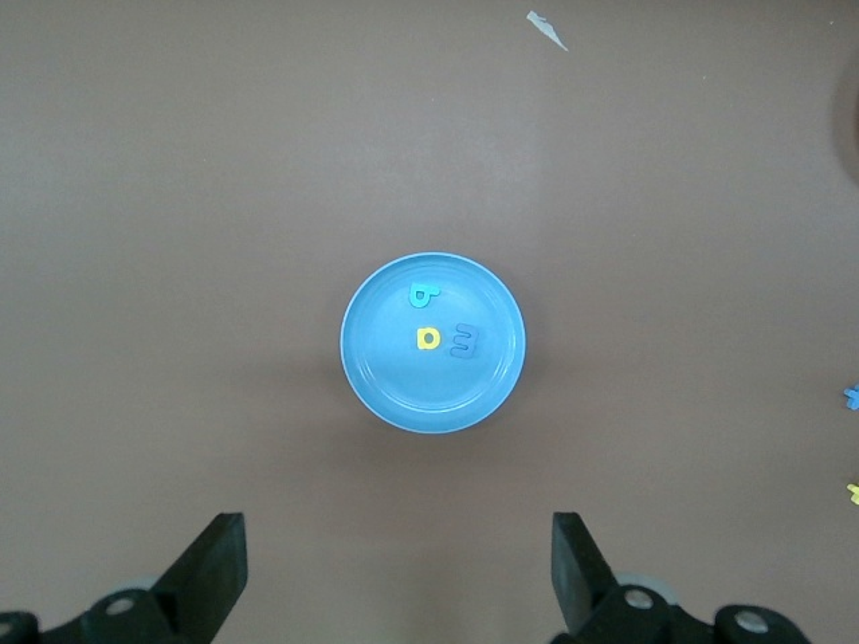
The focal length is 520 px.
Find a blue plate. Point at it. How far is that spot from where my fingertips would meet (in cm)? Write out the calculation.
Where the fingertips would meet: pixel (401, 524), depth ≈ 16.4 cm
Blue plate: pixel (434, 328), depth ≈ 57.1 cm
Forward = object depth - fingertip depth = 57.1 - 16.4 = 40.7 cm
Right of the fingertips ≈ 1.1 cm
Down from the fingertips ≈ -6.2 cm
Distance = √(forward² + right² + down²) = √(40.7² + 1.1² + (-6.2)²) = 41.2 cm
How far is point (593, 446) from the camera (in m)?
0.599
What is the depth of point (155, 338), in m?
0.574
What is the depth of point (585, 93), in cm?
54.2
